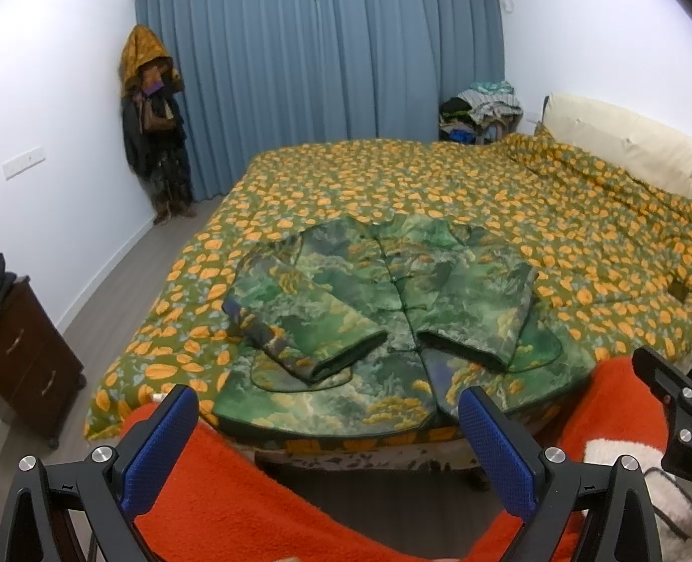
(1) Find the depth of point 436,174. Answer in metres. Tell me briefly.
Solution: Roughly 1.24m from the viewpoint.
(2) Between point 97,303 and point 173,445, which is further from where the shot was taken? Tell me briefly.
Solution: It would be point 97,303.
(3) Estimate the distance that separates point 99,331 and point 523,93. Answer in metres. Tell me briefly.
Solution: About 3.37m apart.
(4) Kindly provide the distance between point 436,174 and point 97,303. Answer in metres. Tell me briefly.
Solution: The distance is about 2.00m.
